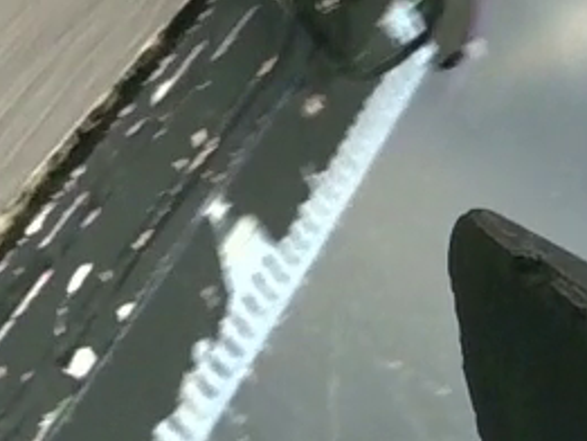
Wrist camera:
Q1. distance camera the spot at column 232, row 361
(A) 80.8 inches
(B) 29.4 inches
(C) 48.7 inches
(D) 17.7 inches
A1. D

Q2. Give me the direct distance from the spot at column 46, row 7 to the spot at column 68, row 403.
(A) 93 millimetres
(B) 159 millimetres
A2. B

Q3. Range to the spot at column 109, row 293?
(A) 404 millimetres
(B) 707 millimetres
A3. A

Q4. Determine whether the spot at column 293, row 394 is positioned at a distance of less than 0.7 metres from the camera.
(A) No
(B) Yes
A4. B

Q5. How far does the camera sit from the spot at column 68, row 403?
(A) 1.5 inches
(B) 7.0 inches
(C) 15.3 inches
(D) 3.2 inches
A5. C

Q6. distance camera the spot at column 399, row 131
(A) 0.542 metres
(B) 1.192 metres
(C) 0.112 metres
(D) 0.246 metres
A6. A

